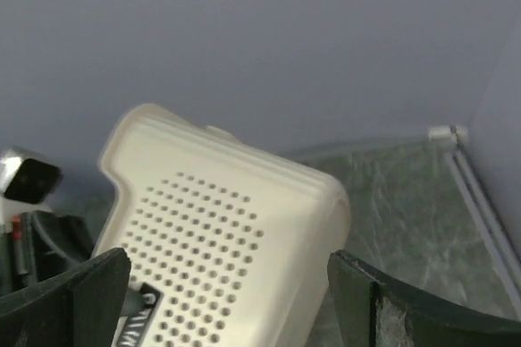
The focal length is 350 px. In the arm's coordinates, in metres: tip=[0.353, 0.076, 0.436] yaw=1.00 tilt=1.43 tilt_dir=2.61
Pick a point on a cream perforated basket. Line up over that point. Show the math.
Cream perforated basket: pixel (226, 225)
Going straight down, the gripper lands at: (282, 324)
Error right in the image ≈ -0.035 m
Error up in the image ≈ 0.071 m
Image right, in the arm's axes = (cos(yaw), sin(yaw)) = (cos(1.00), sin(1.00)) = (0.540, 0.841)
Image up, in the arm's axes = (-sin(yaw), cos(yaw)) = (-0.841, 0.540)
Move = error right × image right + error up × image up = -0.035 × (0.540, 0.841) + 0.071 × (-0.841, 0.540) = (-0.079, 0.009) m
New position = tip + move = (0.353, 0.076) + (-0.079, 0.009) = (0.274, 0.085) m
Length of the move = √((-0.079)² + 0.009²) = 0.080 m
Lined up to begin with (within 0.02 m)? 0.080 ≥ 0.02, so no
